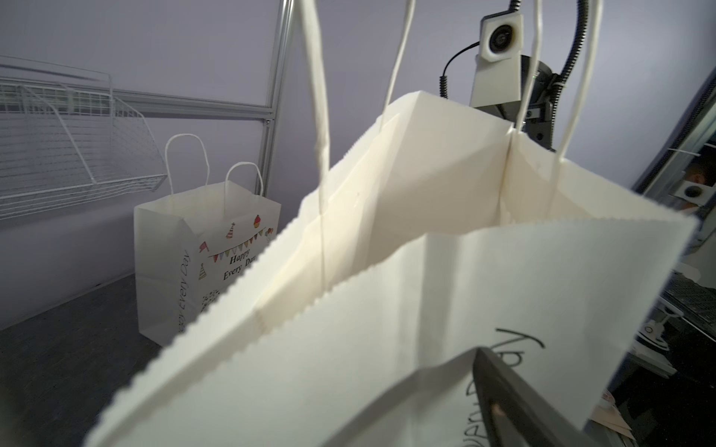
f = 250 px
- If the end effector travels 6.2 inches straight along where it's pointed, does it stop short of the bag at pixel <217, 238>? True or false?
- True
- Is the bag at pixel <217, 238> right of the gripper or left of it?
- Left
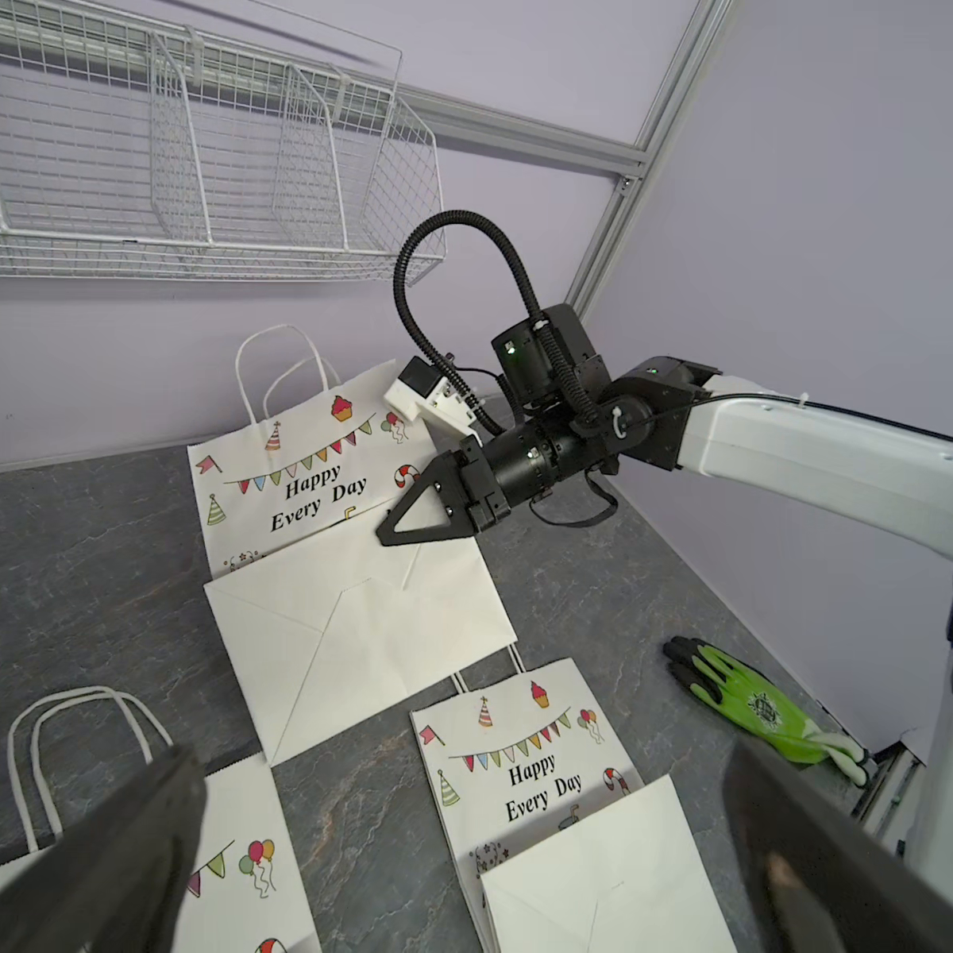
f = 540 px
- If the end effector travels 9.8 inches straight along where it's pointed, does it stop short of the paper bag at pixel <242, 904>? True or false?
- False
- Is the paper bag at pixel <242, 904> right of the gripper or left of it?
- Left
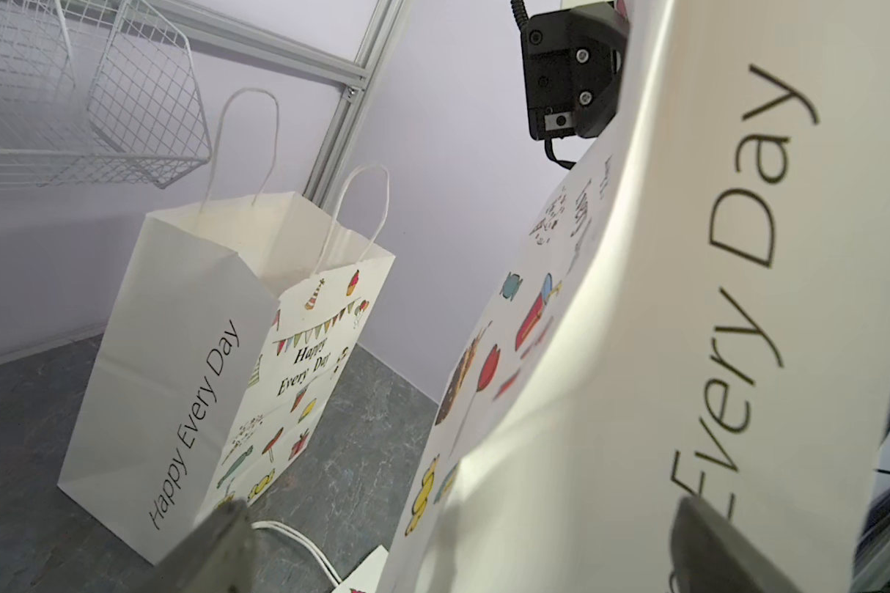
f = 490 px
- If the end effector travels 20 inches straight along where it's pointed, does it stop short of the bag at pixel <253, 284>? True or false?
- False
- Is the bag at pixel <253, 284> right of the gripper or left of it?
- Left
